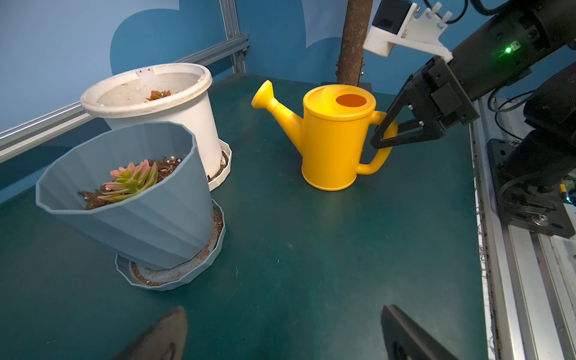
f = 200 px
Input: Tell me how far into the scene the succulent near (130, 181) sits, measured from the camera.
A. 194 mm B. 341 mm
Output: A. 194 mm
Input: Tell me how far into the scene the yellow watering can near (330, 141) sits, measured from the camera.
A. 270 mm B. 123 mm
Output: A. 270 mm
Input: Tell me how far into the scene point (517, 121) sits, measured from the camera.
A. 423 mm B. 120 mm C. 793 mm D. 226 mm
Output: A. 423 mm
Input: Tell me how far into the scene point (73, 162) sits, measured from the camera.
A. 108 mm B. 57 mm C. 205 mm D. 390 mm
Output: C. 205 mm
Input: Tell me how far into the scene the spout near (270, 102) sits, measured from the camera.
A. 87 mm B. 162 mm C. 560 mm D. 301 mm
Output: D. 301 mm
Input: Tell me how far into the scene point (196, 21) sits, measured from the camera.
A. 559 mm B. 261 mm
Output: A. 559 mm
